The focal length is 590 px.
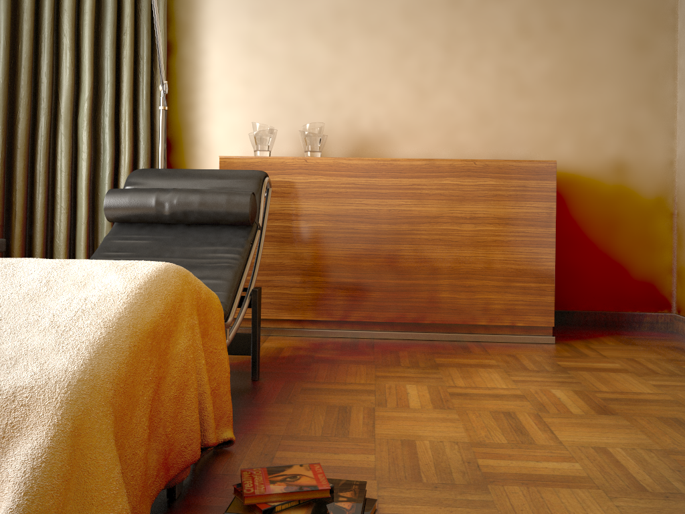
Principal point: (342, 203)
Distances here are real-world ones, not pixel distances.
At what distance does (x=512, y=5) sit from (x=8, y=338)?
3111 millimetres

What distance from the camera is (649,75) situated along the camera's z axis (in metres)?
3.30

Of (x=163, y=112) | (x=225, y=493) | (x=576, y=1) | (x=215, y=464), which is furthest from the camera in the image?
(x=576, y=1)

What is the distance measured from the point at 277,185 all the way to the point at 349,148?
0.60 m

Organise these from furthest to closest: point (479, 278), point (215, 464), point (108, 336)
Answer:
point (479, 278), point (215, 464), point (108, 336)

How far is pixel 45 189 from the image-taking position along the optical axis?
2.87 metres

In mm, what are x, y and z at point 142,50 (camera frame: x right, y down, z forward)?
(-1067, -816, 3145)

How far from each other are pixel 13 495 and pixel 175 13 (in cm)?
309

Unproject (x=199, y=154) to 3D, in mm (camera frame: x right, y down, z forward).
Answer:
(-832, -283, 3426)

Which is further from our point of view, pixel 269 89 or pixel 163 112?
pixel 269 89

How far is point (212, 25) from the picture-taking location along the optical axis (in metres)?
3.43

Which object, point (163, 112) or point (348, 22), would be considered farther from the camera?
point (348, 22)

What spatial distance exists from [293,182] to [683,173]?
2117 millimetres

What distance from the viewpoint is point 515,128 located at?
10.9 feet

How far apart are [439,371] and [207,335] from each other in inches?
46.1

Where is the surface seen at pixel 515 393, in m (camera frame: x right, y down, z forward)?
(0.61, 0.67, 2.09)

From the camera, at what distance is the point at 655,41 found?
130 inches

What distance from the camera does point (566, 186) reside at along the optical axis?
131 inches

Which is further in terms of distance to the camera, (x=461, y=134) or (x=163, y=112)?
(x=461, y=134)

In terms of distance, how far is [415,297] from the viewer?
2.92m

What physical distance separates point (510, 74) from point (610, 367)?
1.67m

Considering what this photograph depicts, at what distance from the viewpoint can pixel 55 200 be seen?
2.93 m

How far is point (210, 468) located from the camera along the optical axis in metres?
1.44
